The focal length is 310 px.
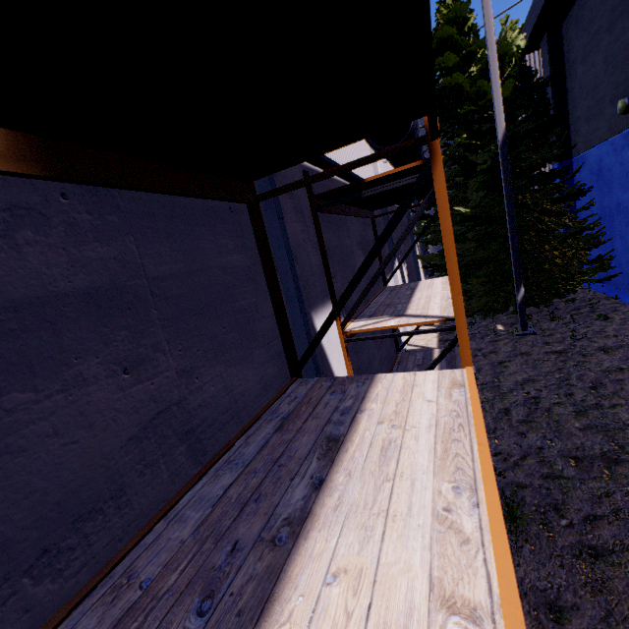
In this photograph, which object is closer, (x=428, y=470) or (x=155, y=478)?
(x=428, y=470)

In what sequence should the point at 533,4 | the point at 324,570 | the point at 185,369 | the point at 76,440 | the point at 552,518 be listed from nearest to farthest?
the point at 324,570 → the point at 76,440 → the point at 185,369 → the point at 552,518 → the point at 533,4

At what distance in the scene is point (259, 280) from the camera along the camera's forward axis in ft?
11.1

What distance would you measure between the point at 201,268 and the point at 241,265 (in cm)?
55

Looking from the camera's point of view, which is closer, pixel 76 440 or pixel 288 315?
pixel 76 440

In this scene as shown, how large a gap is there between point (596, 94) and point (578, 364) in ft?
32.8

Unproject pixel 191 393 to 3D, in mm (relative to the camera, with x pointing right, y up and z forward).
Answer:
(-920, -590, 2346)

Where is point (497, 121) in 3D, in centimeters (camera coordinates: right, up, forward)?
(479, 505, 823)

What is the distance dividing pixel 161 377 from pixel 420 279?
1807 cm

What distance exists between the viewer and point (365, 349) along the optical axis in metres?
6.68

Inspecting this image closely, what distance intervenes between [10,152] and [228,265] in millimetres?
1644

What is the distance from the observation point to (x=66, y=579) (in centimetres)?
151

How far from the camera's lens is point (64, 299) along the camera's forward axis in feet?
5.48

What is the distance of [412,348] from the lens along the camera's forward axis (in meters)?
10.2

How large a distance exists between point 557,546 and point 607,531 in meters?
0.59

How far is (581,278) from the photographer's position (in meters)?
9.81

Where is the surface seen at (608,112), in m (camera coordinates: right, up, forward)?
(9.38, 6.44, 10.02)

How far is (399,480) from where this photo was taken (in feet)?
5.69

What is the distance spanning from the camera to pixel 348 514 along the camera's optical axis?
62.5 inches

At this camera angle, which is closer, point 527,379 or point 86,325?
point 86,325

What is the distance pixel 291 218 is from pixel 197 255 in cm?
156

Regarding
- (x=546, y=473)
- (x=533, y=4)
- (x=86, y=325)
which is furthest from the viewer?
(x=533, y=4)

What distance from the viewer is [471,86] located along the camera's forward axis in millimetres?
10766
